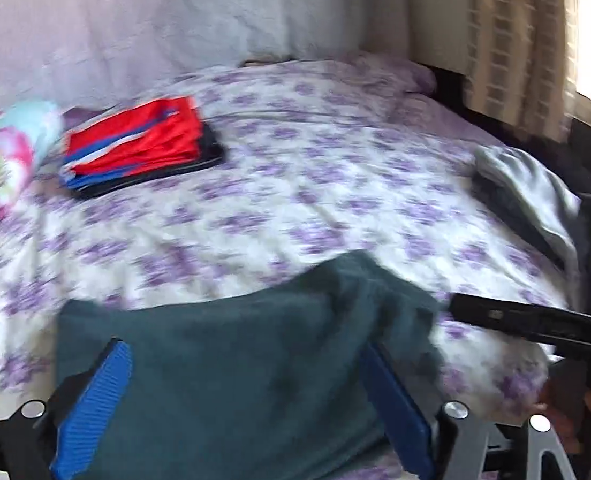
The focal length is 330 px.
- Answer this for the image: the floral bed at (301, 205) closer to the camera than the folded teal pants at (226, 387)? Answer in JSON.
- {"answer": false}
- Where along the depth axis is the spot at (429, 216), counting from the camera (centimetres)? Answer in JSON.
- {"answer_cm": 40.4}
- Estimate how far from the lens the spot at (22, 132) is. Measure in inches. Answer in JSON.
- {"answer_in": 16.4}
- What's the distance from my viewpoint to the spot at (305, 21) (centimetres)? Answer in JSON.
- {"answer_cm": 71.0}
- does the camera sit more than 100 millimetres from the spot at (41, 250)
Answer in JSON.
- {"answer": true}
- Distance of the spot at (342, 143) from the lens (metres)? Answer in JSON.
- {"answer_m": 0.601}
